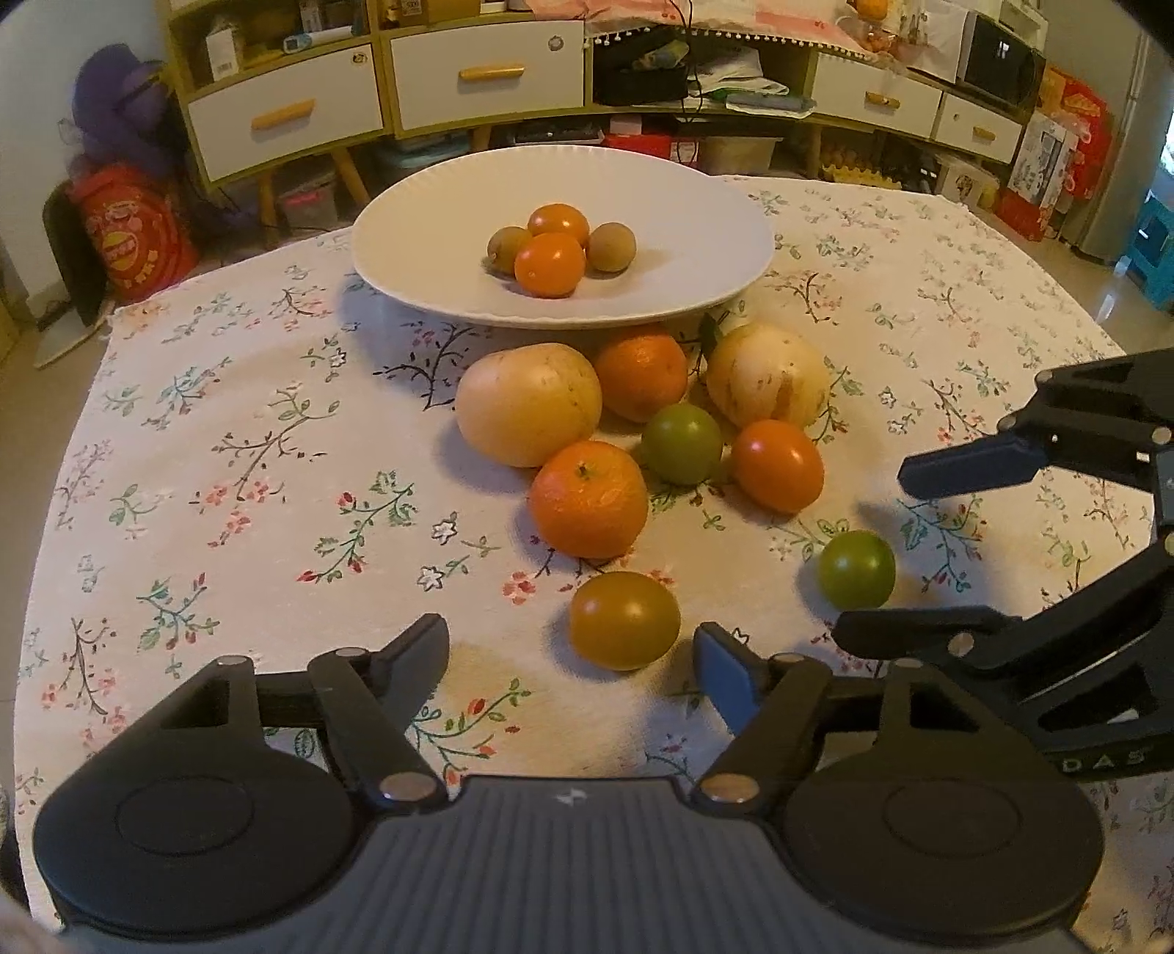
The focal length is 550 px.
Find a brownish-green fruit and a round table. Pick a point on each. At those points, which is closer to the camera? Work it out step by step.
Brownish-green fruit: at (624, 621), depth ≈ 14.5 cm
Round table: at (183, 456), depth ≈ 19.9 cm
Compare the depths: 14.5 < 19.9
Closer: brownish-green fruit
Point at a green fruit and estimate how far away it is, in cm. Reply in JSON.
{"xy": [857, 569], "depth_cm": 15.6}
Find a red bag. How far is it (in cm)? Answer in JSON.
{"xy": [136, 235], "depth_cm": 76.5}
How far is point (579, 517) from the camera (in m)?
0.162
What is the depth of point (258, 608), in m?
0.163
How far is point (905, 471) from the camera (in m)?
0.168
